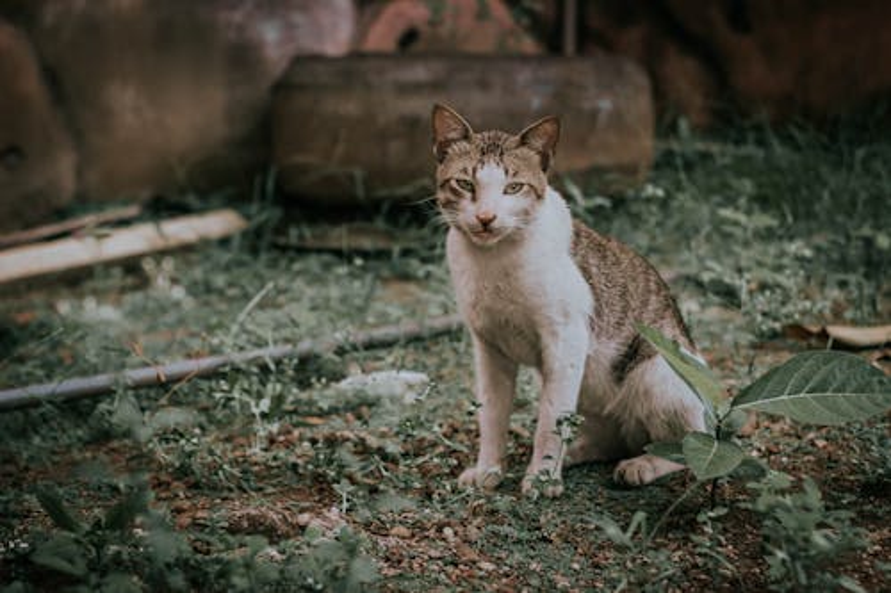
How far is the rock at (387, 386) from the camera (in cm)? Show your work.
Edge pixels: (339, 381), (426, 388)
Actual size: about 29.2 cm
Size in pixels = sqrt((426 - 339)^2 + (388 - 381)^2) = 87 px
Focal length: about 1050 px
Distance = focal length * actual size / size in pixels = 1050 * 29.2 / 87 = 352.4 cm
